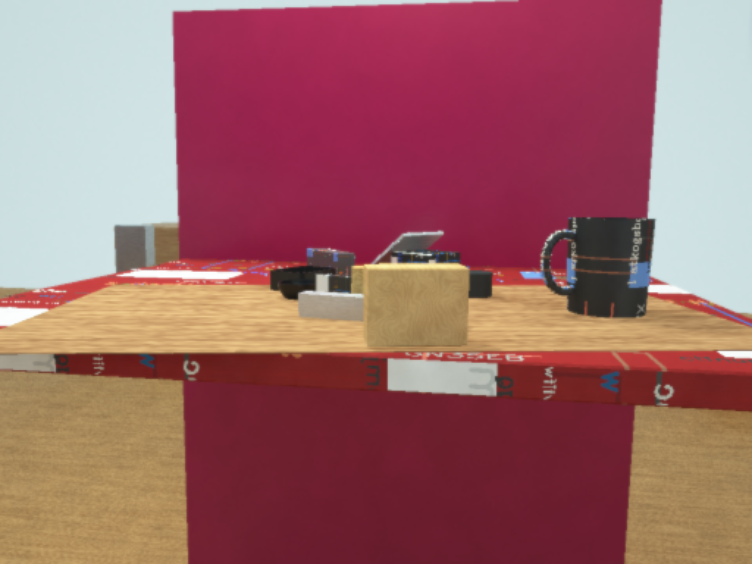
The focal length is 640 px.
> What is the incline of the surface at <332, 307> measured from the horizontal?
Roughly 90°
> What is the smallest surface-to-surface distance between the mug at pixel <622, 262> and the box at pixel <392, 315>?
Roughly 15.3 centimetres
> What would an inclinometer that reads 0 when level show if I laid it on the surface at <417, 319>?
Roughly 90°
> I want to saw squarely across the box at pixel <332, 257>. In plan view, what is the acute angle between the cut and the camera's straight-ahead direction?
Roughly 58°
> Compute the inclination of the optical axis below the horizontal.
Roughly 7°
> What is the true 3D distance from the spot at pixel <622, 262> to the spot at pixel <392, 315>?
Roughly 27.3 centimetres
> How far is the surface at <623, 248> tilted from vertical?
Roughly 2°
